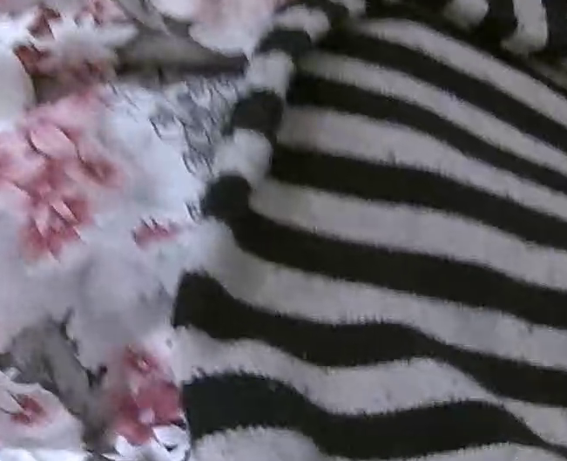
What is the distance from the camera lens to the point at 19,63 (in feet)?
0.60

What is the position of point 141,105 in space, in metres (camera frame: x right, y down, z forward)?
(-0.051, -0.048, 0.192)

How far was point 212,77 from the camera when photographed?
206 mm

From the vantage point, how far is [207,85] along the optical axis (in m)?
0.20

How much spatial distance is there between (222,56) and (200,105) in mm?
27

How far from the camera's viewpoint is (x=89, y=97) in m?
0.19

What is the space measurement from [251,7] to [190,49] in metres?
0.04

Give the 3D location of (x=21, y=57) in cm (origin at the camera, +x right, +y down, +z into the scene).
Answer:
(-9.8, -7.3, 18.4)

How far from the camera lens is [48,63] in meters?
0.19

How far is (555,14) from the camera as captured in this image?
10.21 inches

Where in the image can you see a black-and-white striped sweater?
(478, 283)

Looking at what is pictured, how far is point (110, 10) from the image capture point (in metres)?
0.20

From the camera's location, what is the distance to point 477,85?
234mm
